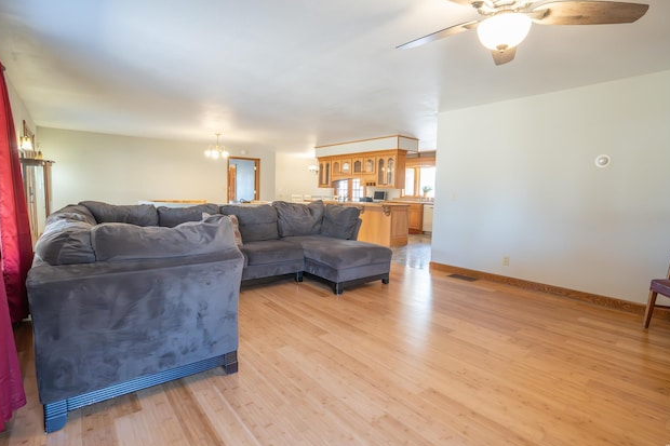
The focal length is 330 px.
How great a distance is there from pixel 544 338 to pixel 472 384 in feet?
3.63

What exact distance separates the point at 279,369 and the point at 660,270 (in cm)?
378

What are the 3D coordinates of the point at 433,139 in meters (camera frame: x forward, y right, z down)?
(7.12, 2.17, -1.83)

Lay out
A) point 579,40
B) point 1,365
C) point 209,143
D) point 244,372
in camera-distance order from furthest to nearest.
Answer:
1. point 209,143
2. point 579,40
3. point 244,372
4. point 1,365

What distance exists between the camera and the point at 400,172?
696 cm

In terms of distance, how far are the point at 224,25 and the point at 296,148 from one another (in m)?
7.01

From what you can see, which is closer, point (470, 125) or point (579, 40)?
point (579, 40)

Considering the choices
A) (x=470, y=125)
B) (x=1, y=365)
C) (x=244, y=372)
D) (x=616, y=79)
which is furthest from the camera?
(x=470, y=125)

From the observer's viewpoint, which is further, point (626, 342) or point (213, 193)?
point (213, 193)

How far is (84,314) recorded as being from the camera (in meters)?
1.57

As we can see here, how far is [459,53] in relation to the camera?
273 centimetres

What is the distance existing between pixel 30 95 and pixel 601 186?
24.0 ft

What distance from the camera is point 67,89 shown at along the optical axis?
419 cm

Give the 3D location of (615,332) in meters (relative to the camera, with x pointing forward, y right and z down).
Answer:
(2.83, 2.45, 0.95)

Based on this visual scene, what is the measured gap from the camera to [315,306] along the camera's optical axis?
326 cm

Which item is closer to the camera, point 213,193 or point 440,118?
point 440,118

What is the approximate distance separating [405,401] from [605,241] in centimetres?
314

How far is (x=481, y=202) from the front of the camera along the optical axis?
4496 mm

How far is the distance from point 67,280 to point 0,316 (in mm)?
326

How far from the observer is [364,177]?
7621 millimetres

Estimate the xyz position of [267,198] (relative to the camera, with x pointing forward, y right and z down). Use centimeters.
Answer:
(1016, -210, -78)

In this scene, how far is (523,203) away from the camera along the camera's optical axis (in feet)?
13.4

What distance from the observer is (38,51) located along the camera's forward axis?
2969 millimetres
